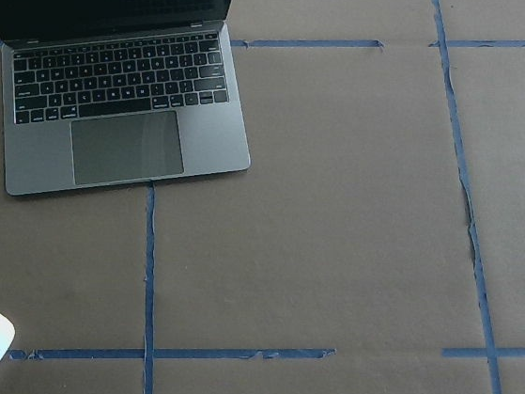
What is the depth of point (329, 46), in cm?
89.8
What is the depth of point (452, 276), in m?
0.789
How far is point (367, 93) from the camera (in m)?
0.873
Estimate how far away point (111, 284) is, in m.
0.785
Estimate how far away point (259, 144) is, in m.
0.852
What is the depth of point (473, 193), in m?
0.824
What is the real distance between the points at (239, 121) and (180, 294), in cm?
23.0
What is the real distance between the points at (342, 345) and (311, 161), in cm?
22.5
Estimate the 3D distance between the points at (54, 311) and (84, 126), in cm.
23.1
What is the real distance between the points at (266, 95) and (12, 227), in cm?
36.6
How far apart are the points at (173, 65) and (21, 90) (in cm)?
20.3
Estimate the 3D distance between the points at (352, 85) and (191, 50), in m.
0.222
